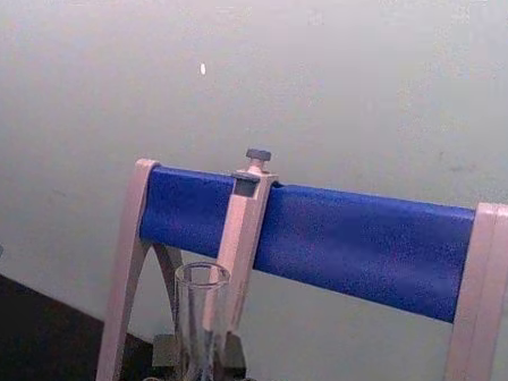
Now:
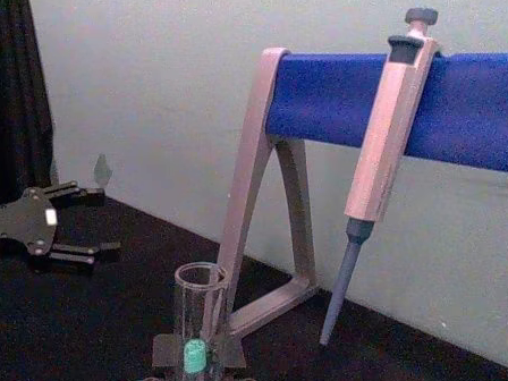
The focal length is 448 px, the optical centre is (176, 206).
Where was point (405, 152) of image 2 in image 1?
[254, 267]
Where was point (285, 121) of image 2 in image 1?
[156, 227]
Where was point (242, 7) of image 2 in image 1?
[123, 106]
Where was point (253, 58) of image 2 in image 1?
[135, 153]
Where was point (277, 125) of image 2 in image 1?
[149, 229]
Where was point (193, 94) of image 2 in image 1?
[81, 180]
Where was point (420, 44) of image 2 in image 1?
[257, 180]
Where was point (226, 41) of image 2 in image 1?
[110, 135]
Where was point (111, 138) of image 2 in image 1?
[2, 216]
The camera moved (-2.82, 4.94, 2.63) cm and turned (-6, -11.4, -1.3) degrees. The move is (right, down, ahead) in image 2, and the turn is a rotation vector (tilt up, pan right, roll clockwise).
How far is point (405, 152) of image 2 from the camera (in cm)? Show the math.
Same point in image 1: (254, 267)
Lens distortion: small
Corrected for the turn = (254, 267) rotated by (6, 11.4, 1.3) degrees = (348, 225)
Parallax in y = 225 - 152 = 73 px
Pixels from centre = 225 - 206 = 19 px
Depth = (focal length * move down - pixels from centre * move ahead) / parallax = (448 * 4.94 - 19 * 2.63) / 73 = (2213.12 - 49.97) / 73 = 2163.15 / 73 = 29.6 cm
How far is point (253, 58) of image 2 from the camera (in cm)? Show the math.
Same point in image 1: (135, 153)
Lens distortion: small
Corrected for the turn = (135, 153) rotated by (6, 11.4, 1.3) degrees = (226, 104)
Parallax in y = 104 - 58 = 46 px
Pixels from centre = 104 - 206 = -102 px
Depth = (focal length * move down - pixels from centre * move ahead) / parallax = (448 * 4.94 - (-102) * 2.63) / 46 = (2213.12 - (-268.26)) / 46 = 2481.38 / 46 = 53.9 cm
